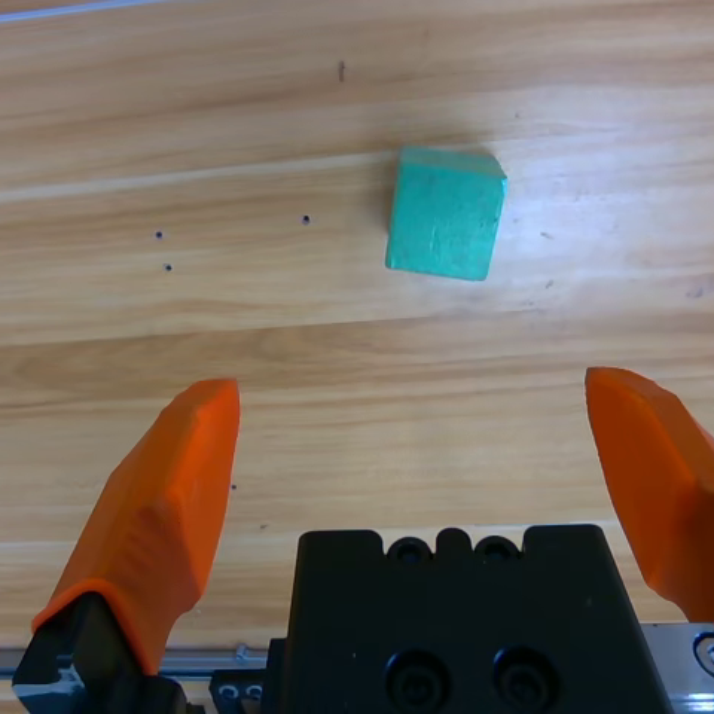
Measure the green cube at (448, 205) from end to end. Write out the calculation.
Physical size ≈ 4.7 cm
Edge pixels: (438, 274), (456, 153)
Apparent size = √((456 - 438)² + (274 - 153)²) = 122 px
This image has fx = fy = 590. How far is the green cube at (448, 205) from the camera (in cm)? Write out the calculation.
Depth = focal length × physical size / apparent size = 590 × 4.7 / 122 = 22.7 cm
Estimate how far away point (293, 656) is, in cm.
6.2
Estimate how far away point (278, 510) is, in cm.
35.1
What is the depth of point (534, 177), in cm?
24.8
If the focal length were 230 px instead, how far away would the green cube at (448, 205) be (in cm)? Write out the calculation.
Depth = focal length × physical size / apparent size = 230 × 4.7 / 122 = 8.9 cm
